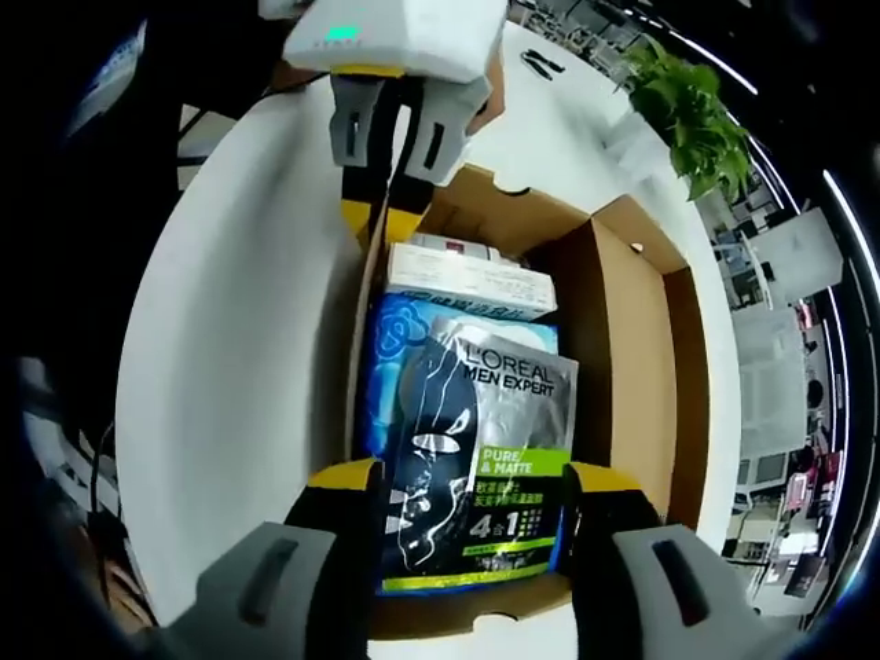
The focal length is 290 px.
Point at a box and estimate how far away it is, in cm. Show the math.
Location: (481, 288)
Edge pixels: (464, 310), (477, 258)
Size in the image = √((477 − 464)² + (310 − 258)²) = 54 px
True size ≈ 3.9 cm
Depth = focal length × true size ÷ size in the image = 290 × 3.9 ÷ 54 = 20.9 cm
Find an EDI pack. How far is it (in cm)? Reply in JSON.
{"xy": [477, 459], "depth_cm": 16.4}
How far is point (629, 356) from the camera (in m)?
0.202
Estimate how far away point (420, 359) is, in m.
0.172
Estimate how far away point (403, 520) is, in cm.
14.0
